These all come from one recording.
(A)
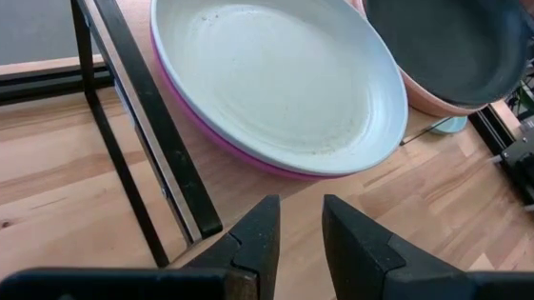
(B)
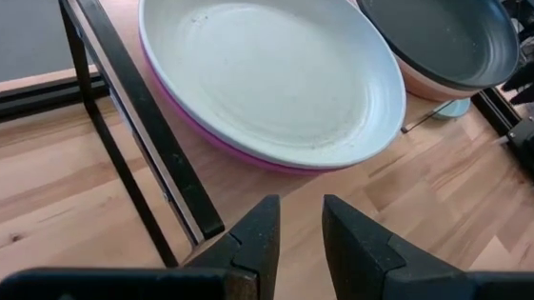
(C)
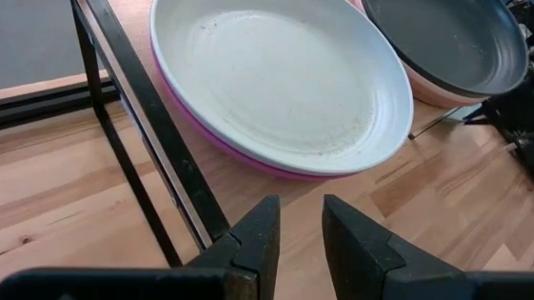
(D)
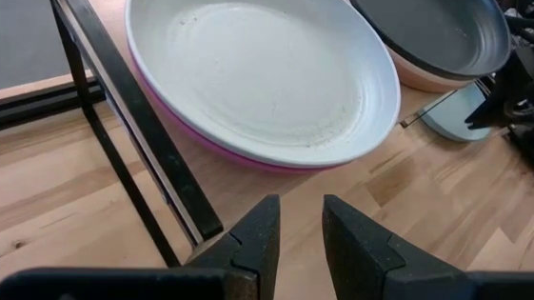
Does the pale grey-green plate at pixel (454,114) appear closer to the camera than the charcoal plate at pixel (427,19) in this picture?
No
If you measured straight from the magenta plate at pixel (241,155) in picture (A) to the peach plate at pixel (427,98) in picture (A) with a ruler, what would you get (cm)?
21
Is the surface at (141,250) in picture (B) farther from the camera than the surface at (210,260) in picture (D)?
Yes
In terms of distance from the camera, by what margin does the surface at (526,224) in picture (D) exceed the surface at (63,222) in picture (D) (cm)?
20
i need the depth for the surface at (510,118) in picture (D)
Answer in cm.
39
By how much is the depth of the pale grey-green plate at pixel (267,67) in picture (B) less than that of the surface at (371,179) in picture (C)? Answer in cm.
20
